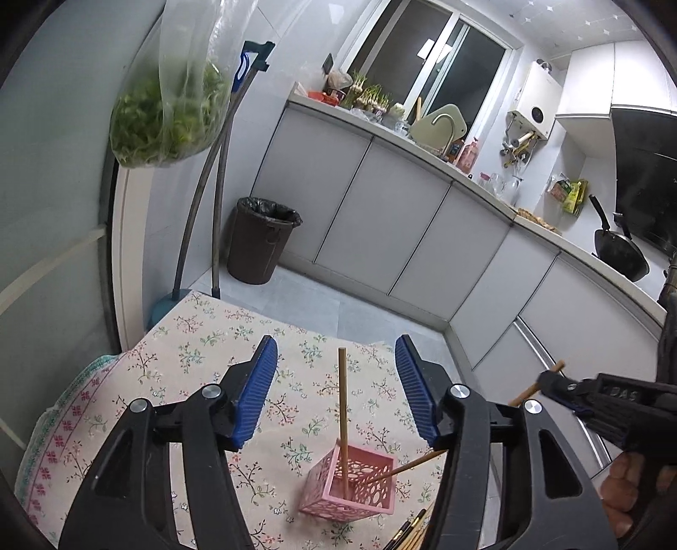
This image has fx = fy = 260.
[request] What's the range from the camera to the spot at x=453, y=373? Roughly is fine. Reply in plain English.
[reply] 111 cm, roughly.
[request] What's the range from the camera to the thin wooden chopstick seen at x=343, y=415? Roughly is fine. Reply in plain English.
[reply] 24 cm, roughly.
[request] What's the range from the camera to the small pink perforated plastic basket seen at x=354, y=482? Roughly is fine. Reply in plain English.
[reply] 26 cm, roughly.
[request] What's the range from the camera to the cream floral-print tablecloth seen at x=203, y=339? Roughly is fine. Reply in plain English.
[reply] 39 cm, roughly.
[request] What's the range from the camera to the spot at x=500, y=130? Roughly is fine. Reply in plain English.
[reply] 136 cm, roughly.
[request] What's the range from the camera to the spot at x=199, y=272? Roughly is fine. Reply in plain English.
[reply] 92 cm, roughly.
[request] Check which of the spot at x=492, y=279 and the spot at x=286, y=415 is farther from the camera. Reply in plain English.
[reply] The farther one is the spot at x=492, y=279.
